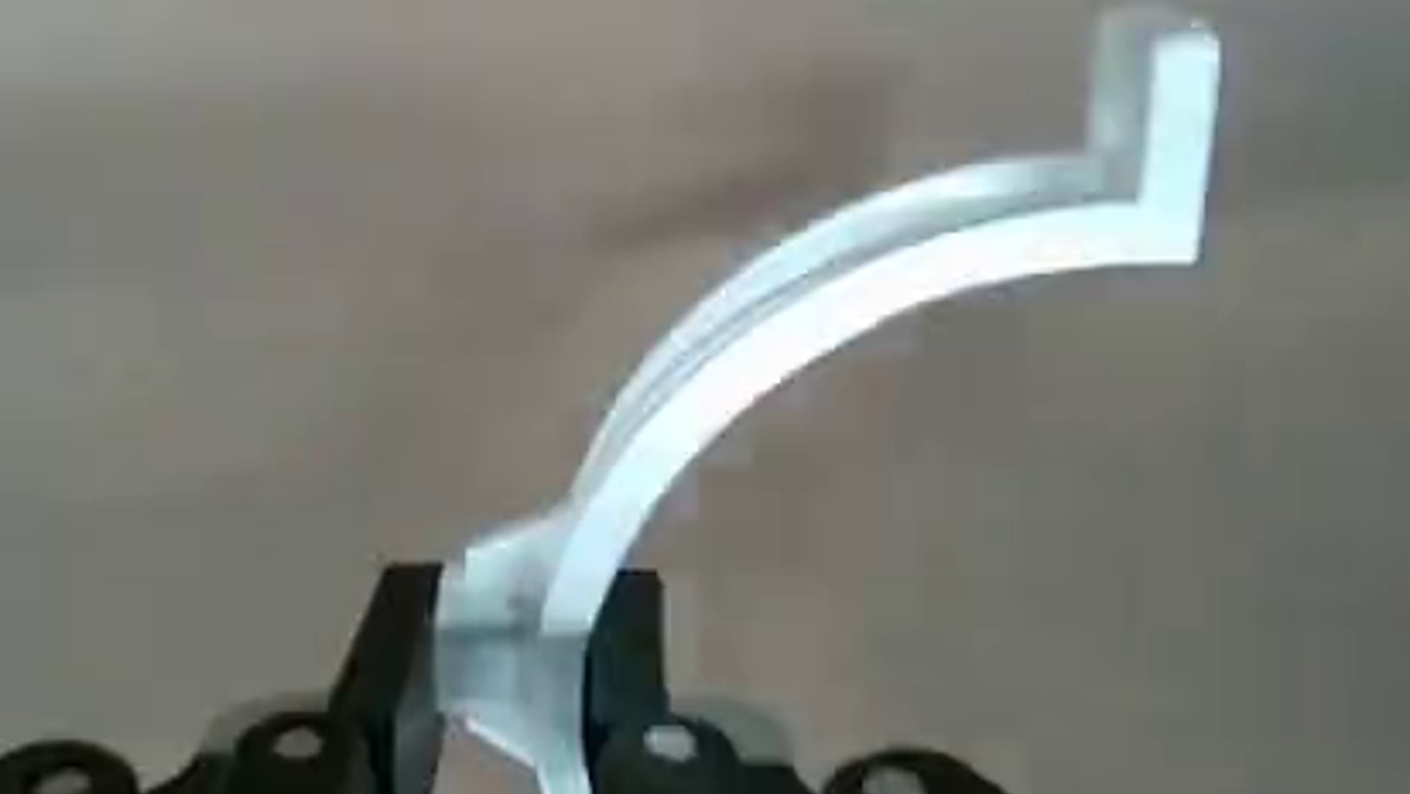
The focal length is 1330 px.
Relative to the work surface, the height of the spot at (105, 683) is 0 mm.
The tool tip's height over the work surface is 53 mm.
